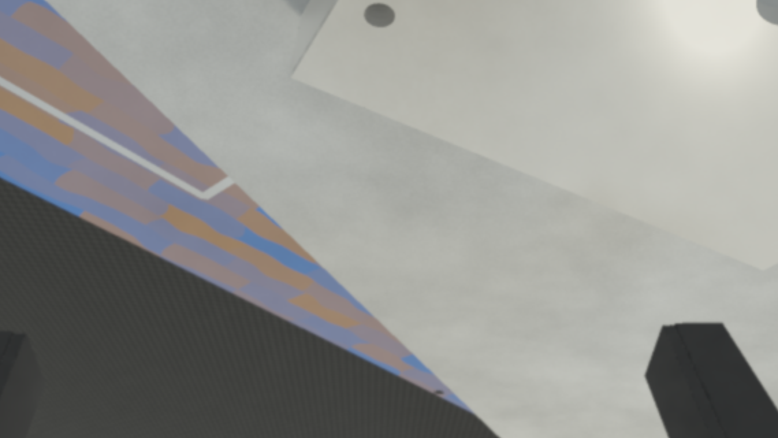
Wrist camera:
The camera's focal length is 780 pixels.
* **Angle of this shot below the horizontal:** 34°
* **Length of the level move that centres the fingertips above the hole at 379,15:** 0.7 centimeters
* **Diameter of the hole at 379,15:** 0.6 centimeters
